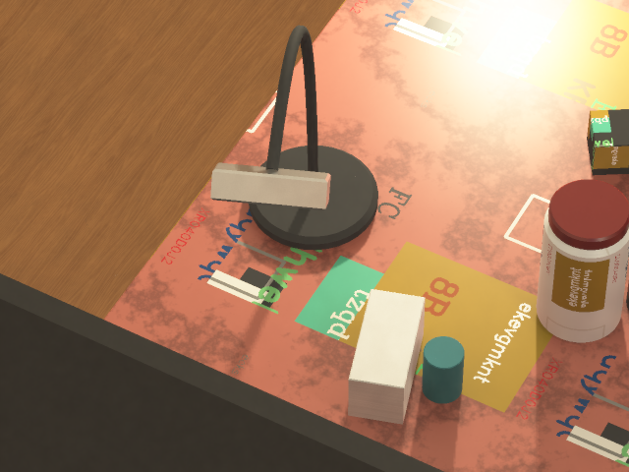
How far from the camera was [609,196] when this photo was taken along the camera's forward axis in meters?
2.418

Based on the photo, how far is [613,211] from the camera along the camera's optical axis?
2.407 meters

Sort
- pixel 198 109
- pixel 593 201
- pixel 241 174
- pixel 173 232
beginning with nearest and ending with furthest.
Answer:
pixel 241 174 < pixel 593 201 < pixel 173 232 < pixel 198 109

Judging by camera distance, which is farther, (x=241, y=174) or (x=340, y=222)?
(x=340, y=222)

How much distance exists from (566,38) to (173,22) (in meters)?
1.362

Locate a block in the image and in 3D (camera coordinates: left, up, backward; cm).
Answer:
(386,356), at (-6.2, -10.3, -242.3)

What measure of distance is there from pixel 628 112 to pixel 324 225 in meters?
0.304

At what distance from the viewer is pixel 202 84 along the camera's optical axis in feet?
12.928

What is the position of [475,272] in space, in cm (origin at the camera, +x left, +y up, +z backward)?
(-14.4, -3.3, -255.0)

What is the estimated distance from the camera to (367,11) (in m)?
2.757

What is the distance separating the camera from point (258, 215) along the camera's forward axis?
2.573 metres

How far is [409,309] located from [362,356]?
0.216 ft

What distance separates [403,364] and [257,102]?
5.040 ft

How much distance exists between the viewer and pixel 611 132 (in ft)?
8.536

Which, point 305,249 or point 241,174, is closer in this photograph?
point 241,174

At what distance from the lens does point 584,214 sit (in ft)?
7.891

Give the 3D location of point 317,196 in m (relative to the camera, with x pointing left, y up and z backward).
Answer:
(-0.003, 0.031, -2.191)

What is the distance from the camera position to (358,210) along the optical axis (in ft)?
8.442

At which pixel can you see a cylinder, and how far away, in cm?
[442, 370], 241.9 cm
